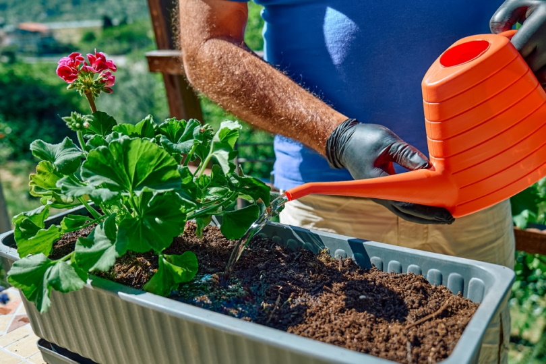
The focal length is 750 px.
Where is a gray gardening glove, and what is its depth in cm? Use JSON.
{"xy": [379, 162], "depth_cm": 104.6}
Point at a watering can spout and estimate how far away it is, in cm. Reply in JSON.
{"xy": [388, 188], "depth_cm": 94.7}
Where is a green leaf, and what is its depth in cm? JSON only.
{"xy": [131, 166], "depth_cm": 86.8}
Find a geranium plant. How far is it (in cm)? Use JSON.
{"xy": [125, 191], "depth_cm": 88.7}
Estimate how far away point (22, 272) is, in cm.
88.9
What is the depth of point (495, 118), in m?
0.94
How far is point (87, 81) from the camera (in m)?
0.99
